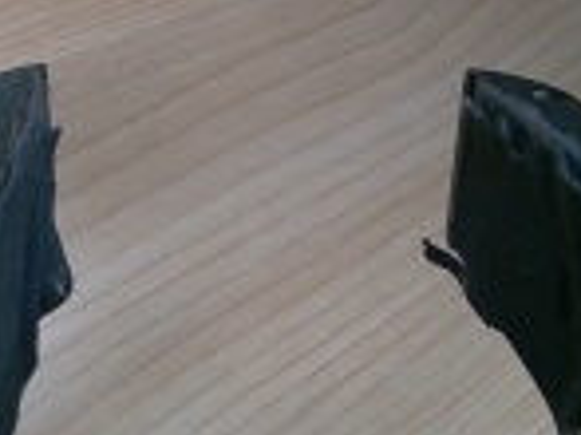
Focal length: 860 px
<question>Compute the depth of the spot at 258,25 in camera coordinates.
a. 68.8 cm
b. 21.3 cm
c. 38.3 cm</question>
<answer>b. 21.3 cm</answer>
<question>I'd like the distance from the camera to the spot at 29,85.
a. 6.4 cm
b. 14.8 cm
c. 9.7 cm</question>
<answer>c. 9.7 cm</answer>
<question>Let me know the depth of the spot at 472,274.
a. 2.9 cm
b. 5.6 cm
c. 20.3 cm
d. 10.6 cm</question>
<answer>d. 10.6 cm</answer>
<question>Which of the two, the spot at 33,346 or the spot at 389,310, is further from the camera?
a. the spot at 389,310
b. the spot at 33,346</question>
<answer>a. the spot at 389,310</answer>
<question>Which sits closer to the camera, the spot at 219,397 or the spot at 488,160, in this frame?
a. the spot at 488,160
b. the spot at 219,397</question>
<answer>a. the spot at 488,160</answer>
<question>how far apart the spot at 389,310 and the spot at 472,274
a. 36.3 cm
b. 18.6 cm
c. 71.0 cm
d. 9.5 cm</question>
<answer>d. 9.5 cm</answer>
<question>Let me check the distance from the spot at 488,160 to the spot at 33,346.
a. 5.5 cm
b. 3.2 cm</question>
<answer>a. 5.5 cm</answer>
